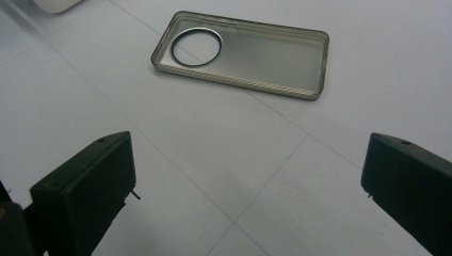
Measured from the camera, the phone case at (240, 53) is 9in away.
